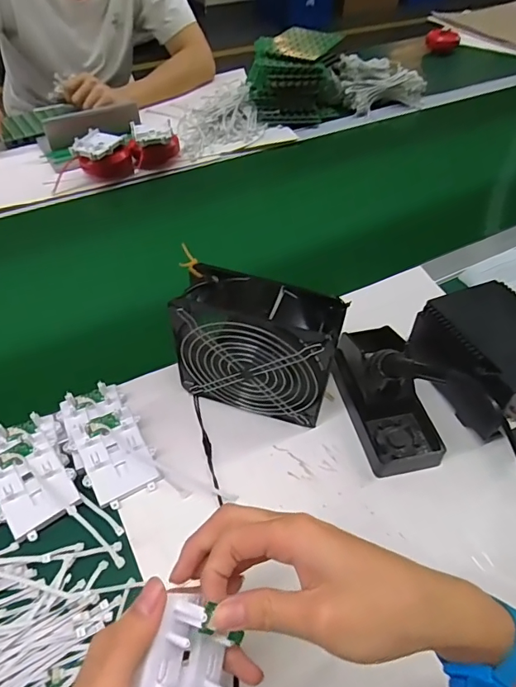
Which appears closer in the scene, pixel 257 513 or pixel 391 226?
pixel 257 513

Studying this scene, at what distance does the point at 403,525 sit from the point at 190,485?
20.1 cm

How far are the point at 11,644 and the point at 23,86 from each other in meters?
1.190

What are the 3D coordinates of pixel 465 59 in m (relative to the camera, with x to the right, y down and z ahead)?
(0.567, -0.774, 1.273)

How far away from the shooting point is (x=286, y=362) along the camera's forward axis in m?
0.419

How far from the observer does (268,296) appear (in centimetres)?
40.7

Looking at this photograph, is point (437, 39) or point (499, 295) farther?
point (437, 39)

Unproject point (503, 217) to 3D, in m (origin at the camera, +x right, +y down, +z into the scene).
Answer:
(0.743, -0.382, 1.416)

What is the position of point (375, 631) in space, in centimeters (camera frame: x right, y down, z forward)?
(5.8, 14.4, 23.3)

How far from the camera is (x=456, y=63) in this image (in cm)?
129.6

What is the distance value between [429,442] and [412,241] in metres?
1.480

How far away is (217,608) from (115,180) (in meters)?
0.722

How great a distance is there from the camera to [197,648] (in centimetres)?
27.0

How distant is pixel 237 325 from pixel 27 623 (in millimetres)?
287

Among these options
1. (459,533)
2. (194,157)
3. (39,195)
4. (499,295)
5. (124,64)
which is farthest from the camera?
(124,64)

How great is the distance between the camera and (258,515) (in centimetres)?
28.8

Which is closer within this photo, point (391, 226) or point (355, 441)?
point (355, 441)

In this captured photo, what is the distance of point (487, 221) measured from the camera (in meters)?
1.481

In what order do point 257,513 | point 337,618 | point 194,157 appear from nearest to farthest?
point 337,618
point 257,513
point 194,157

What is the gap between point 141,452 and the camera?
0.451 meters

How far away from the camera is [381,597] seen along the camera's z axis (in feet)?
0.779

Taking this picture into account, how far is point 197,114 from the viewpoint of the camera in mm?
933

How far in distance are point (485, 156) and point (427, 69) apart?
320 mm
